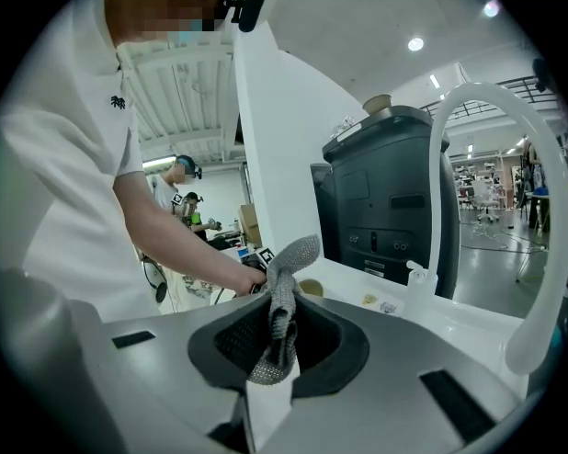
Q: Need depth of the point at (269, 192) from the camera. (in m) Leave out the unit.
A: 0.534
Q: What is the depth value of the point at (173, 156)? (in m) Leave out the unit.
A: 2.185
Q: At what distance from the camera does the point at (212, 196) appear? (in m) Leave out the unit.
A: 3.084
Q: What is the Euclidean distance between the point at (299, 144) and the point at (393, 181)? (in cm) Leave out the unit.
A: 41.8
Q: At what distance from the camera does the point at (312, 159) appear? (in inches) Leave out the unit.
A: 47.0
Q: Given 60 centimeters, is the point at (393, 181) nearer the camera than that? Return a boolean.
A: True
